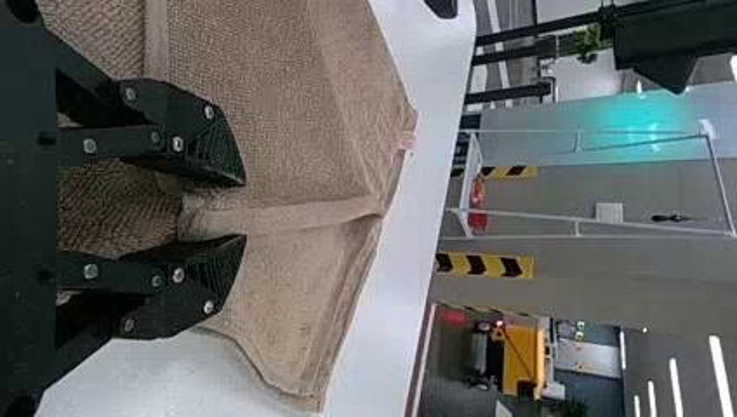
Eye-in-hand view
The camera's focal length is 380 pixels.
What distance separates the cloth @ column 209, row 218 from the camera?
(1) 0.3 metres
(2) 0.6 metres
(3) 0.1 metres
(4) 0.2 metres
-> 4
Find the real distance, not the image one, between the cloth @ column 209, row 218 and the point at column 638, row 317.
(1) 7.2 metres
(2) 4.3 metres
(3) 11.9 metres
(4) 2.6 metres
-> 4
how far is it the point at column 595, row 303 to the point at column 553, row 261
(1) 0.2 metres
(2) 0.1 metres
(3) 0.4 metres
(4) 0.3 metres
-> 3
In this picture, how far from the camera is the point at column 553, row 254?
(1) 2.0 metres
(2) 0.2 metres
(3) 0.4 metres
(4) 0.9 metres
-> 1
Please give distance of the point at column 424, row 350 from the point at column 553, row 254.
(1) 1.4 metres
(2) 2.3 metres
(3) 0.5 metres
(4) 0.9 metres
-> 1
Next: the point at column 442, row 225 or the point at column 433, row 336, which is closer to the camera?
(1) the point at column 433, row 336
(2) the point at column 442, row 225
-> 2
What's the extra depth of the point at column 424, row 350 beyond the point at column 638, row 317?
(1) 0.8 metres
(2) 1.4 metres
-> 1
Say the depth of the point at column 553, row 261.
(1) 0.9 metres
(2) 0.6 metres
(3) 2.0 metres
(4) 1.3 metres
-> 3
